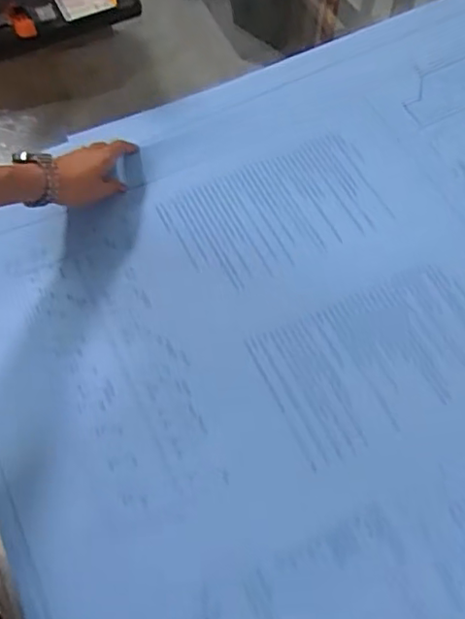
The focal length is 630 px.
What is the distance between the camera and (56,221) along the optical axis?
73.9 cm

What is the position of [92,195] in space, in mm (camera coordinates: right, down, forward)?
(-166, -135, 739)

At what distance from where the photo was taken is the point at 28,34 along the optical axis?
88.1cm

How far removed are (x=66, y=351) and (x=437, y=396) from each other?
1.270 ft

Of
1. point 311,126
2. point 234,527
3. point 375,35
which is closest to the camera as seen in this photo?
point 234,527

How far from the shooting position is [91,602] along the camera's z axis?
1.834 ft

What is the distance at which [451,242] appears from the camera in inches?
28.52

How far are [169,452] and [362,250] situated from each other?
318 millimetres

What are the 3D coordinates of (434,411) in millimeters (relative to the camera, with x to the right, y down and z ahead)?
(201, 102, 637)

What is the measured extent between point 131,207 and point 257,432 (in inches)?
12.31

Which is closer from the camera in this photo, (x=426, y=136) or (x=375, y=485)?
(x=375, y=485)

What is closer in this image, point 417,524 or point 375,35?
point 417,524

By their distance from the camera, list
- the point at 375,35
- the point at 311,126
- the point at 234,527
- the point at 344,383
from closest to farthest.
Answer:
the point at 234,527, the point at 344,383, the point at 311,126, the point at 375,35

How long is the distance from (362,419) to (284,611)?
191 mm

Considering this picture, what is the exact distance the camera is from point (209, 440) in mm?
621

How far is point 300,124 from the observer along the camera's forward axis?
31.87 inches

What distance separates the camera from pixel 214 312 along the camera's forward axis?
2.248 feet

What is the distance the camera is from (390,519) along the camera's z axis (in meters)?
0.590

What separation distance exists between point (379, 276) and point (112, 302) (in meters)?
0.301

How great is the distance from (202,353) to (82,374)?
0.127m

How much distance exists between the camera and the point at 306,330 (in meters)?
0.672

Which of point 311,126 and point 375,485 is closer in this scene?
point 375,485

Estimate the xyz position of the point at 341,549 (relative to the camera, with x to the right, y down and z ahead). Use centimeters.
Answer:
(9.7, 21.6, 57.8)
